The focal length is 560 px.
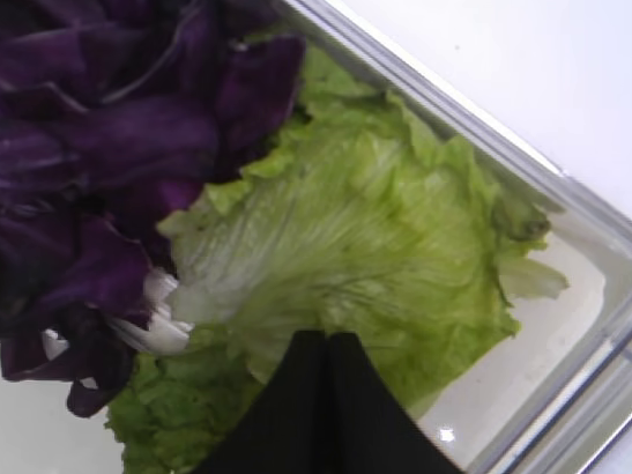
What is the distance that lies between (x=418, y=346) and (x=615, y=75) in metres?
0.09

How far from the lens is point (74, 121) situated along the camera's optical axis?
0.410ft

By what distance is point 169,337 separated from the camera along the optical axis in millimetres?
170

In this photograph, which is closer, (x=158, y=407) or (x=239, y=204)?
(x=239, y=204)

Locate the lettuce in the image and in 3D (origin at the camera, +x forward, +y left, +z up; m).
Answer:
[361,239], at (0.124, -0.010, -0.001)

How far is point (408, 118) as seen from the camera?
12.2 cm

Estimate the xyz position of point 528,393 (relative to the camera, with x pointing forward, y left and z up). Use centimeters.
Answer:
(17.5, -6.6, -4.8)

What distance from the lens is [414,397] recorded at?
13.0 cm

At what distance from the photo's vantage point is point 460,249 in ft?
0.41

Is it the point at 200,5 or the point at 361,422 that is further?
the point at 200,5

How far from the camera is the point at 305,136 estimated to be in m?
0.13

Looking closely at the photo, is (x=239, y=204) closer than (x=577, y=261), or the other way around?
(x=239, y=204)

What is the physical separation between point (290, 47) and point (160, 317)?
0.09 meters

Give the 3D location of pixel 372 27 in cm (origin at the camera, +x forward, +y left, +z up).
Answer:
(15.3, -1.5, 5.7)

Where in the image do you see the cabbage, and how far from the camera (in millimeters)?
(83,135), 126 millimeters

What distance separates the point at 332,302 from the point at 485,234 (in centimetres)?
3.8

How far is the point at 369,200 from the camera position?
0.401 ft

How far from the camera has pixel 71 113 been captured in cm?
12.5

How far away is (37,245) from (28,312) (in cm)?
2.0
